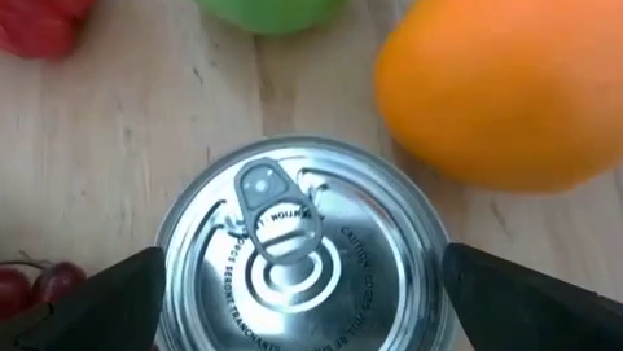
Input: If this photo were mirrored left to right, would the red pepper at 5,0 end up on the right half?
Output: yes
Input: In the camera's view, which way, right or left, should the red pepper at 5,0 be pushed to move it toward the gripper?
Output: right
